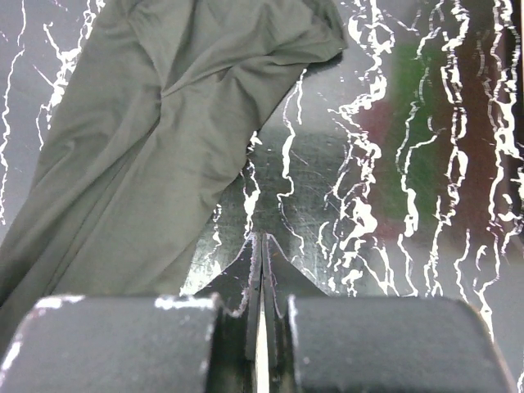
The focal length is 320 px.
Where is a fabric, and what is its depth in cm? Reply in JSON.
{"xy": [175, 82], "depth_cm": 35.7}
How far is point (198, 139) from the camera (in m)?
0.36
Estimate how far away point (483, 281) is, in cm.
34.9
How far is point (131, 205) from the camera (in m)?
0.35
